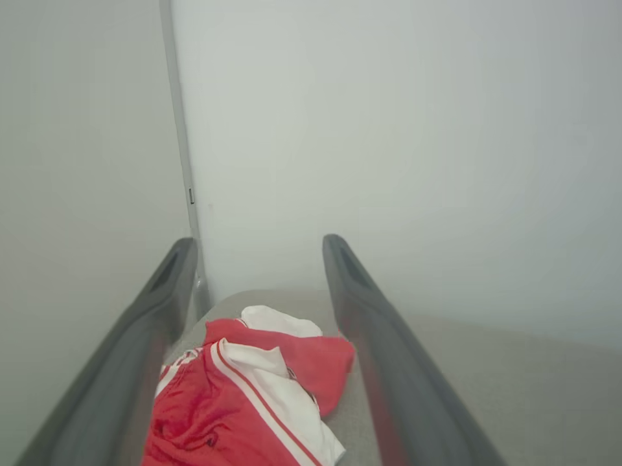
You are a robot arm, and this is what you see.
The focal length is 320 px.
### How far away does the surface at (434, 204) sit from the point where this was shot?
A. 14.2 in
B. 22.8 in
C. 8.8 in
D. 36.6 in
B

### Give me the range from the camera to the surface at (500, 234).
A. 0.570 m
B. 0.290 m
A

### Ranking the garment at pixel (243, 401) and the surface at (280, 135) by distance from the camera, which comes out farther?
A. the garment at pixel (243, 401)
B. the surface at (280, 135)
B

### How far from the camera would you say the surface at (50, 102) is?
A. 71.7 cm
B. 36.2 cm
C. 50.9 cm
B

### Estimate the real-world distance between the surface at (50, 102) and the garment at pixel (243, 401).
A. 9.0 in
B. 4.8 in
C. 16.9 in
C

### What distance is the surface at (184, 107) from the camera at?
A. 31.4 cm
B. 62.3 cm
B

